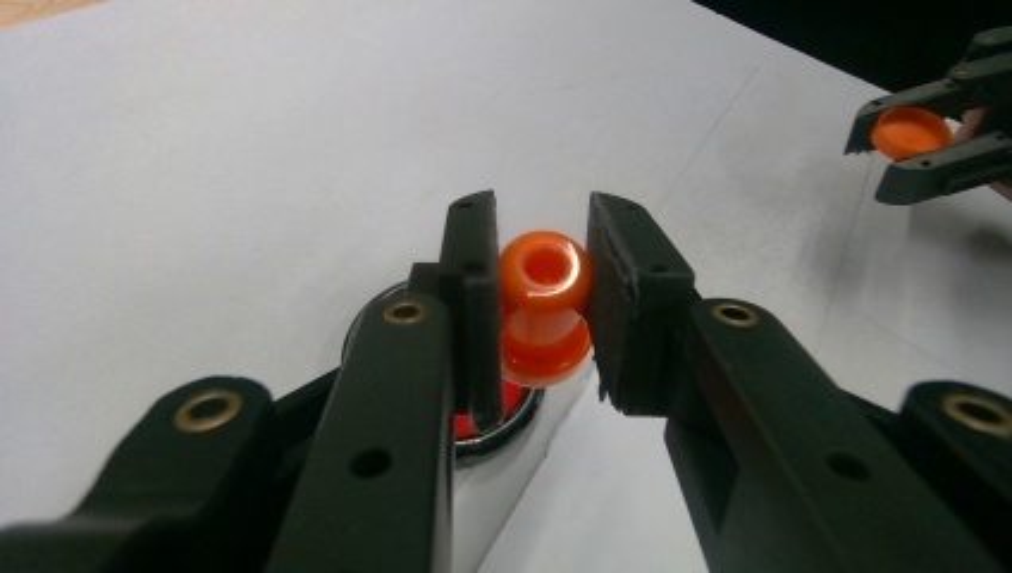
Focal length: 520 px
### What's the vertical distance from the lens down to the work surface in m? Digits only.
0.164

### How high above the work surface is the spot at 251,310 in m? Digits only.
0.000

